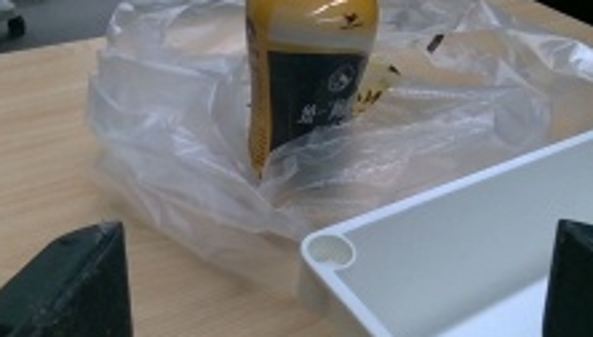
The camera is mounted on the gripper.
| depth at the bottle @ <311, 49> | 245 mm |
| range to the surface at <578, 284> | 91 mm |
| the bag @ <166, 129> z-depth | 242 mm |
| estimated depth of the surface at <506, 169> | 248 mm |
| depth reading for the surface at <252, 153> | 291 mm |
| the surface at <458, 100> z-depth | 248 mm |
| the surface at <180, 159> depth estimate | 226 mm |
| the surface at <436, 223> camera range | 235 mm |
